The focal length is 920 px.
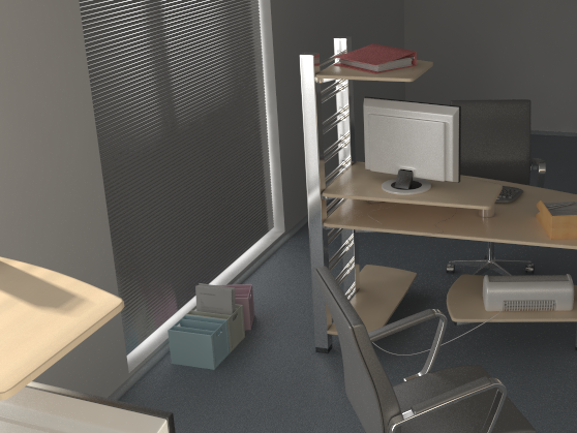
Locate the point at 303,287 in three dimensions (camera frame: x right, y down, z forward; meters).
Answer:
(0.09, 0.43, 5.60)

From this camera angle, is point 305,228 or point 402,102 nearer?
point 402,102

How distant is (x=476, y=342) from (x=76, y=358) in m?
2.03

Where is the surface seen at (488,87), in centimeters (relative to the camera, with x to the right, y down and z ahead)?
(190, -123, 860)

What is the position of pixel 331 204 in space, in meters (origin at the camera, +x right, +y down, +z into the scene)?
(0.22, -0.06, 4.74)

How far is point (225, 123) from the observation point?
5554 millimetres

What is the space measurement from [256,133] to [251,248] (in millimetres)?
761

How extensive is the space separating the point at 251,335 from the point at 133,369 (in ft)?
2.27

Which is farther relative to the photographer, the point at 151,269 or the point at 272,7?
the point at 272,7

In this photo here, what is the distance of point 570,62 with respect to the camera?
822 cm

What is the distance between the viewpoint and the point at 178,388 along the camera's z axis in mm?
4580

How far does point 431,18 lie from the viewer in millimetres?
8584

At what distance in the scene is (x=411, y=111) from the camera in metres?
4.37

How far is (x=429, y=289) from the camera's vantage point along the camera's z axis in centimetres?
545

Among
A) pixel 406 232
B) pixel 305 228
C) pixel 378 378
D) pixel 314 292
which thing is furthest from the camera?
pixel 305 228

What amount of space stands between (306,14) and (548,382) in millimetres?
3223

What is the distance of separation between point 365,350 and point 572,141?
19.8ft

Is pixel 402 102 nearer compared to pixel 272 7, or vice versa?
pixel 402 102

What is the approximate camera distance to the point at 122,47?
4.48m

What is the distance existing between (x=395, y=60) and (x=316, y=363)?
5.20 ft

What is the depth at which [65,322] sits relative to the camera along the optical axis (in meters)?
1.96

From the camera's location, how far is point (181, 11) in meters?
4.97

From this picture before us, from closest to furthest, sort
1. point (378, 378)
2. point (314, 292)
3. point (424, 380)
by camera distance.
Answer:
point (378, 378) → point (424, 380) → point (314, 292)
